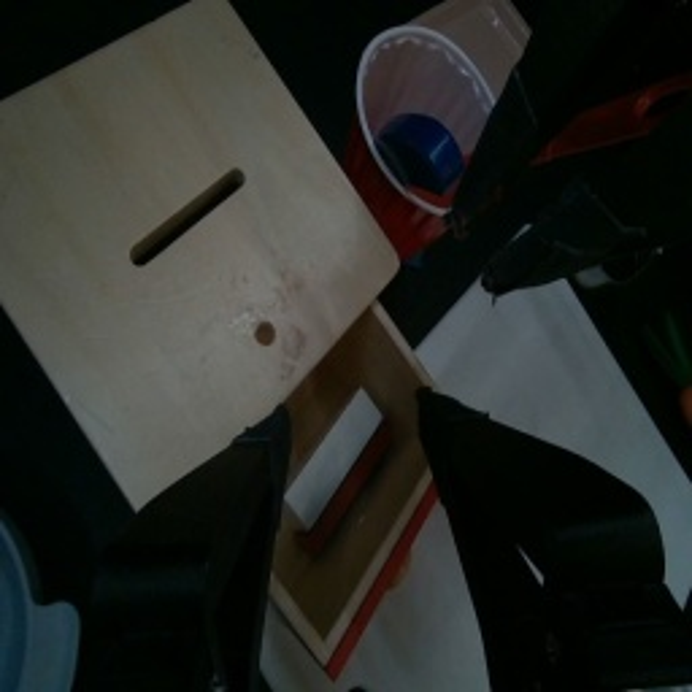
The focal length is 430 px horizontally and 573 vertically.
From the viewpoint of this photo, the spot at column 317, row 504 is 9.6in away.
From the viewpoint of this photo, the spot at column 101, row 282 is 6.6in away.
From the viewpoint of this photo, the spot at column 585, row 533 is 2.8in away.
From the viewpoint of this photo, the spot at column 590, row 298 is 16.5in away.
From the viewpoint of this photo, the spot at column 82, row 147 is 6.9in away.
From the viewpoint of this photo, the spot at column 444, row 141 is 8.6in away.
